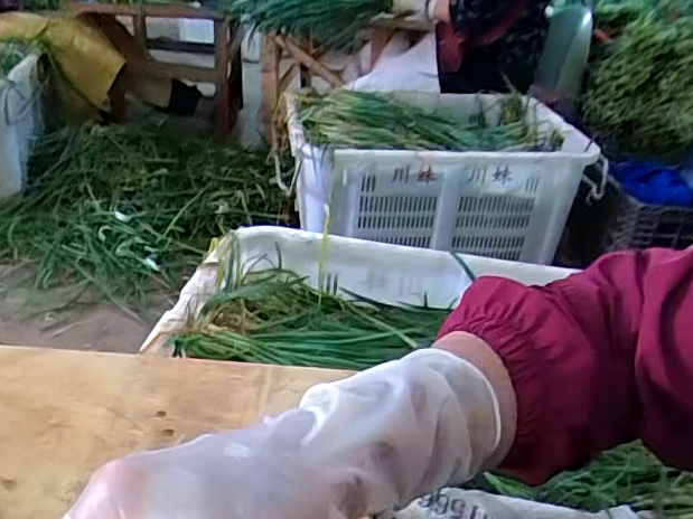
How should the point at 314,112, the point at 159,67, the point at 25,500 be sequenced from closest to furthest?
the point at 25,500 < the point at 314,112 < the point at 159,67

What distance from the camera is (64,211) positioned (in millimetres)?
1543

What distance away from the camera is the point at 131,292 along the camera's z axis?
4.604ft

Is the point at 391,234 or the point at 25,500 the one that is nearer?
the point at 25,500

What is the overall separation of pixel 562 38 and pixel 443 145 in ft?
1.725

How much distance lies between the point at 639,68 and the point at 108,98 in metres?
1.550

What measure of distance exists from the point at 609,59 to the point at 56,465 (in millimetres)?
1486

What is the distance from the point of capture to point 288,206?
1.643 meters

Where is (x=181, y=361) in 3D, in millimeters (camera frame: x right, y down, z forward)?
(-120, 75, 459)

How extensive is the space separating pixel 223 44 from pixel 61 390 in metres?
1.518

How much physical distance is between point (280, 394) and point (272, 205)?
123.3 centimetres

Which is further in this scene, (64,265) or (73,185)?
(73,185)

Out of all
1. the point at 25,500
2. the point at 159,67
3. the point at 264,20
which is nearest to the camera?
the point at 25,500

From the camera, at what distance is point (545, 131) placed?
141.4 cm

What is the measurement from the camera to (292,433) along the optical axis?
20.5cm

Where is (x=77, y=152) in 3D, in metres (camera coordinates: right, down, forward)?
(-0.694, -0.276, 1.627)

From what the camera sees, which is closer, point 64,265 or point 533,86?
point 64,265

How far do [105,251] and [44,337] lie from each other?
24.7 cm

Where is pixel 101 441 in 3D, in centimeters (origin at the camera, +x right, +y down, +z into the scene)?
(-15.3, 11.4, 39.3)

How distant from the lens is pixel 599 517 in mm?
527

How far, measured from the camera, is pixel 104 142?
164.7cm

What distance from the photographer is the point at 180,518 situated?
182mm

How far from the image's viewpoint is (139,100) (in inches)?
80.34
